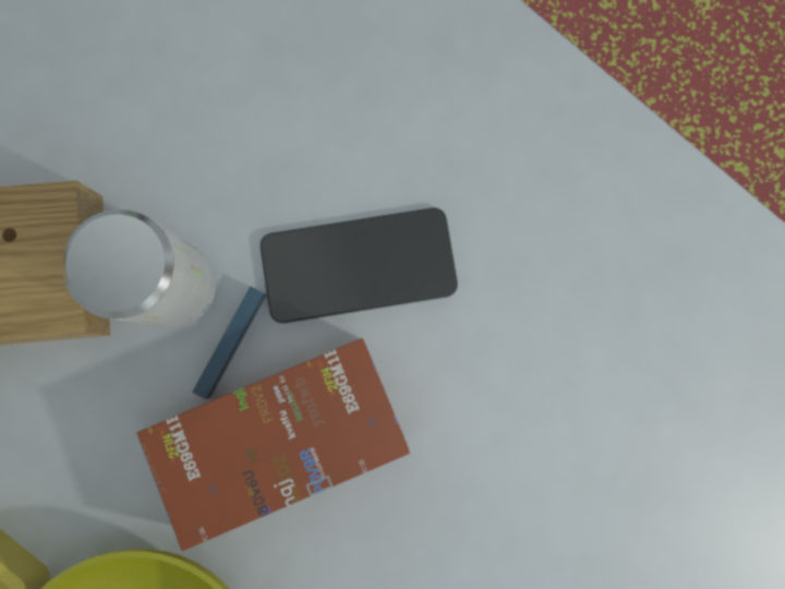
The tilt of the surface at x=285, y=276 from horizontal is 0 deg.
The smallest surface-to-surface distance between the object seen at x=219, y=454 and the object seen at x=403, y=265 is 22 millimeters.
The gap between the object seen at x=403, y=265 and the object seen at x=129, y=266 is 36 millimeters.
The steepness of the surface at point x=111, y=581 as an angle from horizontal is 36 deg.
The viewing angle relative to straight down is 5 deg.
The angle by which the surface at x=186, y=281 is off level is 90 deg.
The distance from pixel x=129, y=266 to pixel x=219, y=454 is 141 millimeters.
